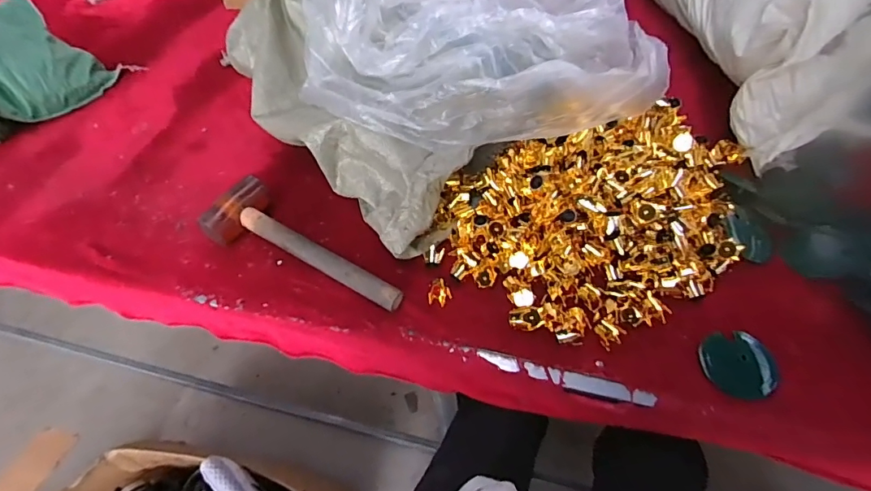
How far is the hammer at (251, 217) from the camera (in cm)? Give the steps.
Edge pixels: (233, 185), (394, 311)
True size parallel to the image plane: about 27.4 cm
Size in pixels = sqrt((394 - 233)^2 + (311 - 185)^2) = 204 px
Focal length: about 450 px
Distance = focal length * true size / size in pixels = 450 * 27.4 / 204 = 60.4 cm
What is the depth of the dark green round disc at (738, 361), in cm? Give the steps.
Edge pixels: (700, 366), (777, 366)
True size parallel to the image plane: about 8.6 cm
Size in pixels = 777 - 700 = 77 px
Distance = focal length * true size / size in pixels = 450 * 8.6 / 77 = 50.3 cm
